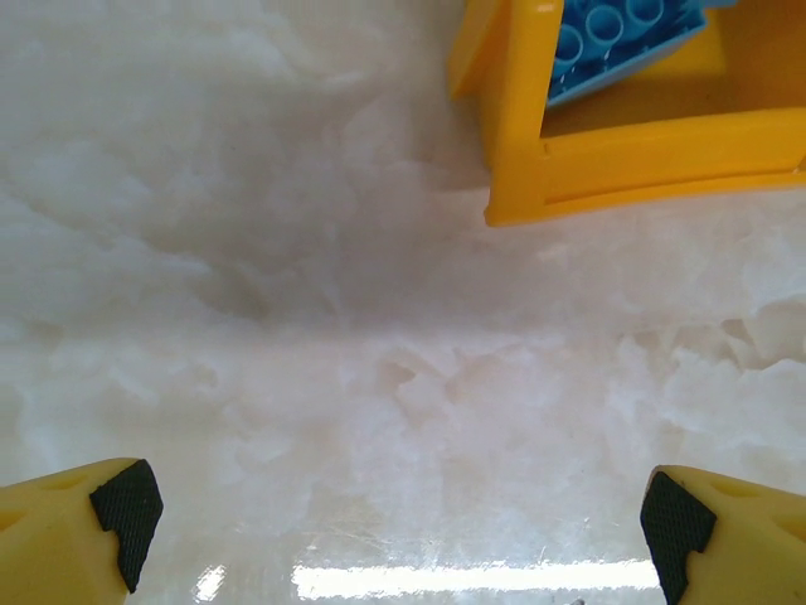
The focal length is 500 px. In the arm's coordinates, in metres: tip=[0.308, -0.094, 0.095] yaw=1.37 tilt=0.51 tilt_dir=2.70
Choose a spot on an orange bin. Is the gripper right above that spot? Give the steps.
Orange bin: pixel (709, 120)
Where the gripper would land: (367, 413)
Offset right in the picture ≈ 0.097 m
Offset up in the picture ≈ 0.091 m
Picture right, in the arm's axes = (cos(yaw), sin(yaw)) = (cos(1.37), sin(1.37)) = (0.199, 0.980)
Picture up, in the arm's axes = (-sin(yaw), cos(yaw)) = (-0.980, 0.199)
Move = offset right * picture right + offset up * picture up = 0.097 * (0.199, 0.980) + 0.091 * (-0.980, 0.199) = (-0.070, 0.113) m
Target = tip + move = (0.308, -0.094) + (-0.070, 0.113) = (0.238, 0.019) m
Distance to move = sqrt((-0.070)^2 + 0.113^2) = 0.133 m
Lined up (within 0.02 m)? 0.133 >= 0.02, so no
